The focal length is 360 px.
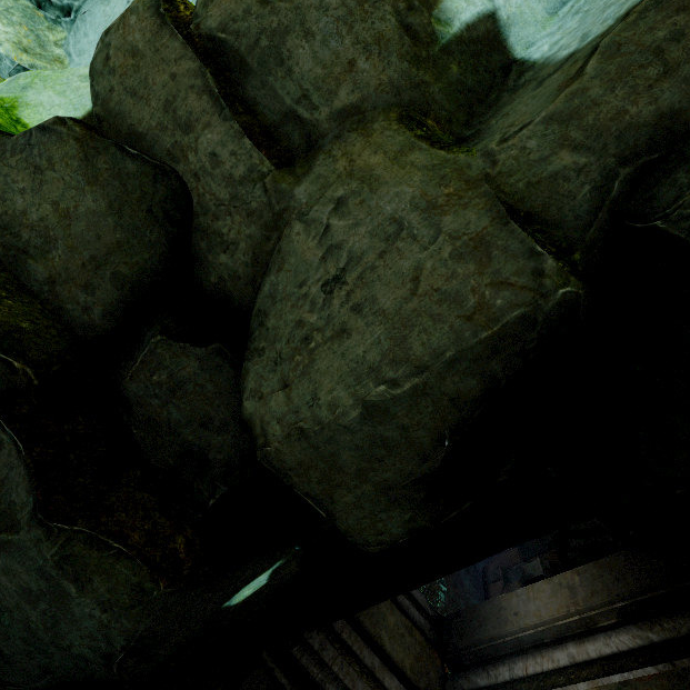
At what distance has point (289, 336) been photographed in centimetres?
173

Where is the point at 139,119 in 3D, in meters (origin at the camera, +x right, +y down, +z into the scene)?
(-1.11, -1.22, 1.92)

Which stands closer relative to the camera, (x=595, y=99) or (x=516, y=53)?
(x=595, y=99)

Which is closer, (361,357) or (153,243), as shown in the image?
(361,357)

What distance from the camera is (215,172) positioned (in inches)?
72.6

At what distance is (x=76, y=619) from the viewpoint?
70.5 inches

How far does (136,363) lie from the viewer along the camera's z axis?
79.6 inches

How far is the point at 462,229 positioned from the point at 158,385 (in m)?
1.78

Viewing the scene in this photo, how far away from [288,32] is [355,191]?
35.5 inches

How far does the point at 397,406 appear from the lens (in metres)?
1.41

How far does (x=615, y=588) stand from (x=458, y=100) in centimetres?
512

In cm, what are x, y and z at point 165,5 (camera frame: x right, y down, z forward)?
(-95, -179, 186)

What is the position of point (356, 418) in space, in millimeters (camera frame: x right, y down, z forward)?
(47, 304, 1480)

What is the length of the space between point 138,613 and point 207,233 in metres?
1.95

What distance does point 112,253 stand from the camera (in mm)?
1948

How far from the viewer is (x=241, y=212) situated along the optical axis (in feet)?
6.08

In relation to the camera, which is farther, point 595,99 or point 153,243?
point 153,243

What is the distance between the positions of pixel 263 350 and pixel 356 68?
143cm

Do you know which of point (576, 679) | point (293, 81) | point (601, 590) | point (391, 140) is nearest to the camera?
point (391, 140)

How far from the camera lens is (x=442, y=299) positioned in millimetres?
1323

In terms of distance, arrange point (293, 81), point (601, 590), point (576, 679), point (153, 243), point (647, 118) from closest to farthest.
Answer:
point (647, 118), point (293, 81), point (153, 243), point (576, 679), point (601, 590)

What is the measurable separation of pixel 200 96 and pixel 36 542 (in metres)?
2.31

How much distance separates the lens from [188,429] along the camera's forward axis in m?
2.04
